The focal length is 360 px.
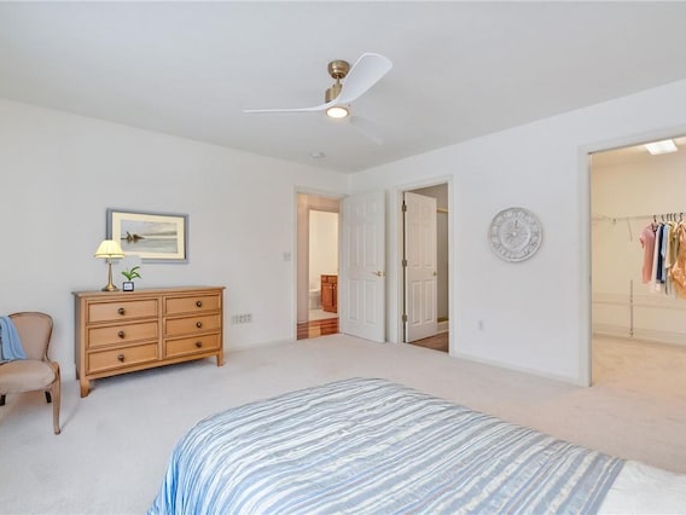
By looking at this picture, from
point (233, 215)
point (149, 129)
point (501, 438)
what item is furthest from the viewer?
point (233, 215)

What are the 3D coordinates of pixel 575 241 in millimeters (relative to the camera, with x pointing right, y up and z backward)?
(2156, 151, -3372)

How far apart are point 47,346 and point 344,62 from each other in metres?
3.22

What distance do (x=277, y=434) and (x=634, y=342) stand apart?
593 cm

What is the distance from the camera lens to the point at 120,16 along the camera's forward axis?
2.01 m

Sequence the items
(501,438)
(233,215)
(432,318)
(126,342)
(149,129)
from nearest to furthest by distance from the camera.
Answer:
1. (501,438)
2. (126,342)
3. (149,129)
4. (233,215)
5. (432,318)

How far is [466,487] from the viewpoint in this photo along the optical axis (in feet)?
2.99

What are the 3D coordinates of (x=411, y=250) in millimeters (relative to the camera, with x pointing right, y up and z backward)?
(979, 95, -5190)

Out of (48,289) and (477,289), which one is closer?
(48,289)

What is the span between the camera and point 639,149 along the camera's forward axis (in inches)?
188

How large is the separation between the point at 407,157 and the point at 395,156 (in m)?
0.18

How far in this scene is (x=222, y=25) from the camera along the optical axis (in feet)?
6.89

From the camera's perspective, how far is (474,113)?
342cm

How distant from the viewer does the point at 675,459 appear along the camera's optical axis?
210 cm

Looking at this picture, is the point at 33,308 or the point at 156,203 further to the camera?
the point at 156,203

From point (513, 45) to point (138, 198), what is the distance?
12.0 feet

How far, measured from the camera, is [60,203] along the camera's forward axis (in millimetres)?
3326

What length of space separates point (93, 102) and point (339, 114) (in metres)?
2.31

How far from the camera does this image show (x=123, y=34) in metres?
2.16

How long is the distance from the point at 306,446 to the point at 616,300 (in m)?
6.21

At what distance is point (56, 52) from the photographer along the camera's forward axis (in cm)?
235

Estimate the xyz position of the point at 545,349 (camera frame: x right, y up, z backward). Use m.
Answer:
(1.98, -0.91, -3.56)

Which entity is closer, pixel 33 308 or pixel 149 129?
pixel 33 308
